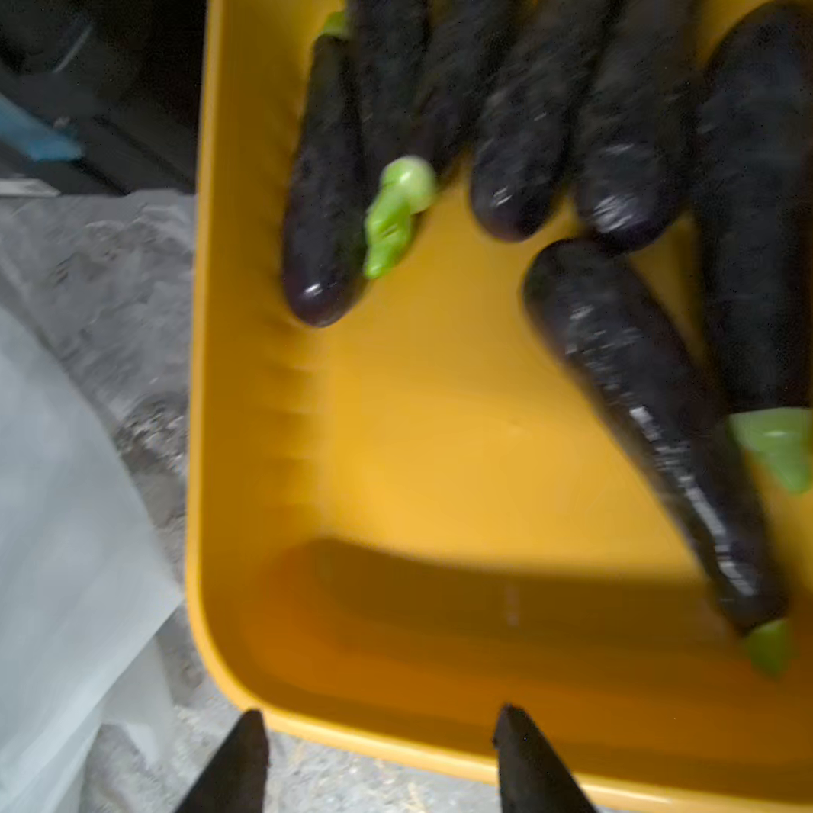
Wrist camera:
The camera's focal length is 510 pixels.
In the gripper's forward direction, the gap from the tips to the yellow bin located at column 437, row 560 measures 12.9 cm.
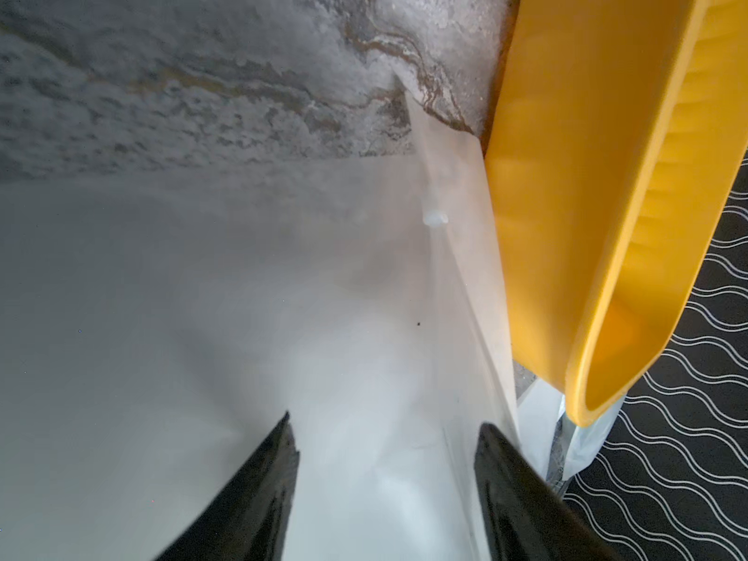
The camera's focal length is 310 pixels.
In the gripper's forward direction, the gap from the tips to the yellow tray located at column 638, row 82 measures 4.1 cm.
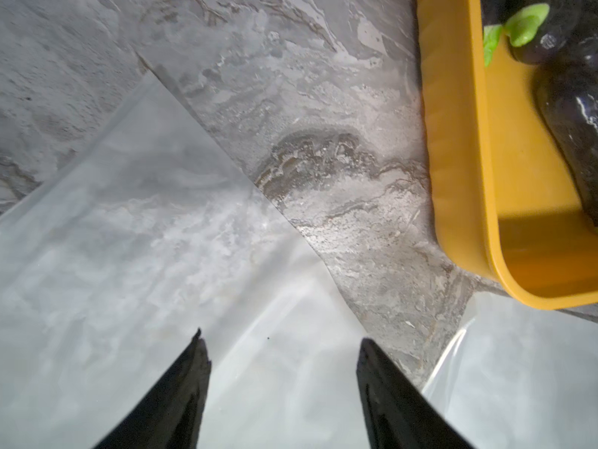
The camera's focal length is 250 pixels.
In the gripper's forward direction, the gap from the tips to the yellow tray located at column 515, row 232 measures 15.0 cm.
